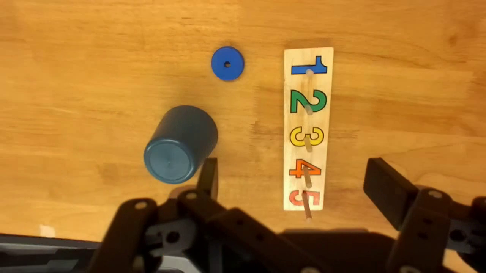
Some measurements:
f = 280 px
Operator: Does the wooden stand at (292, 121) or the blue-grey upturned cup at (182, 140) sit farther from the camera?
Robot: the wooden stand
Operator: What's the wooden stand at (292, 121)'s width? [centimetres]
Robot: 5.5 cm
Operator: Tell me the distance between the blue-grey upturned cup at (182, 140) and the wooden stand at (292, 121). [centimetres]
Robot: 13.9 cm
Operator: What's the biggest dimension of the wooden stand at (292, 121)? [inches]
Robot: 8.8 in
